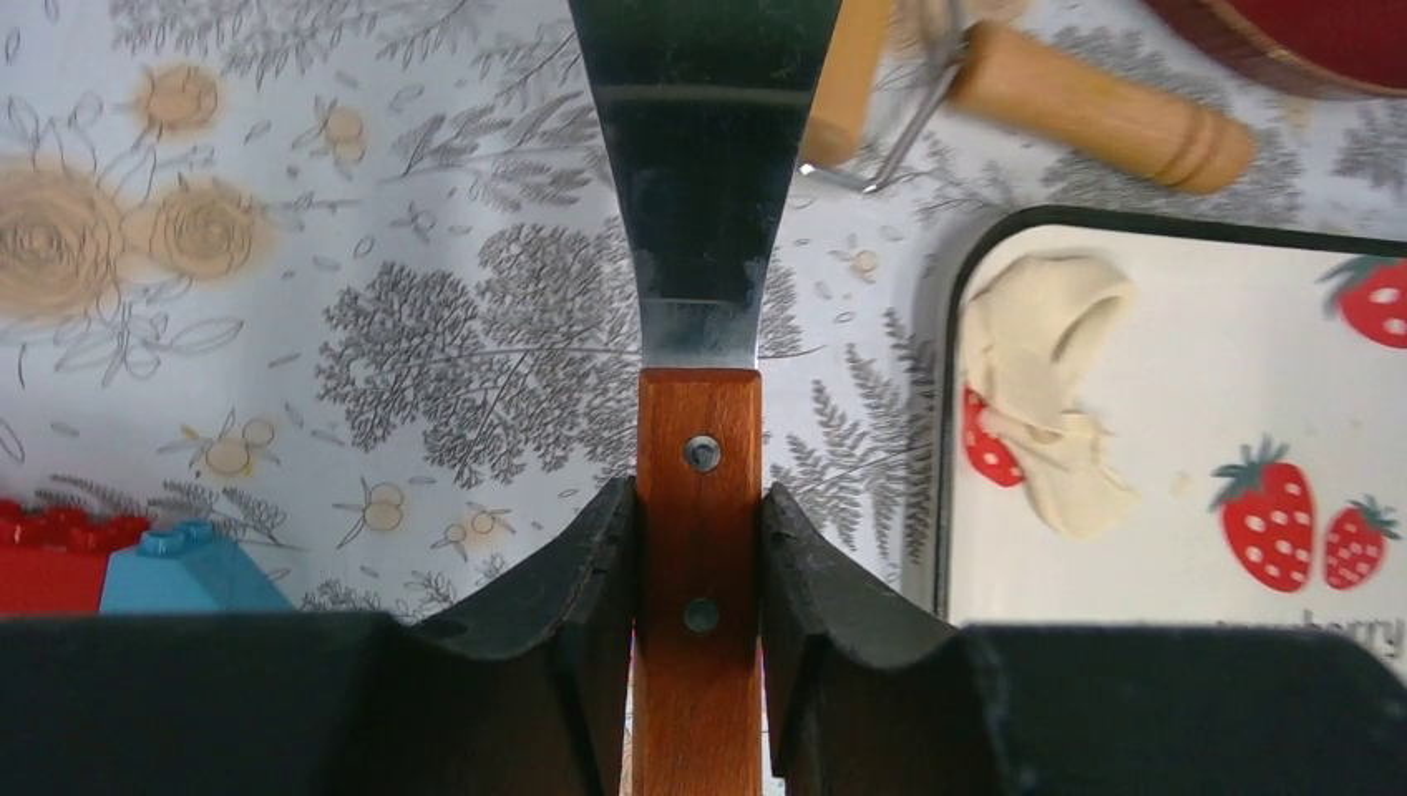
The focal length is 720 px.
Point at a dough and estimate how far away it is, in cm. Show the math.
Pixel: (1037, 322)
Edge pixels: (1045, 259), (1050, 524)
Size in pixels = sqrt((1050 - 1045)^2 + (524 - 259)^2) = 265 px
Physical size: about 9.7 cm
Depth = focal length * physical size / size in pixels = 720 * 9.7 / 265 = 26.4 cm
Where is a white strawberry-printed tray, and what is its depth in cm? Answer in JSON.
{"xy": [1243, 373], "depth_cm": 28.4}
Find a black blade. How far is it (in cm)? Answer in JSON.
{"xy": [701, 65], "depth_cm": 9.9}
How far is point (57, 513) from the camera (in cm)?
19.6
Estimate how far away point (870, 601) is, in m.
0.084
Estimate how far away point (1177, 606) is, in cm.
27.9
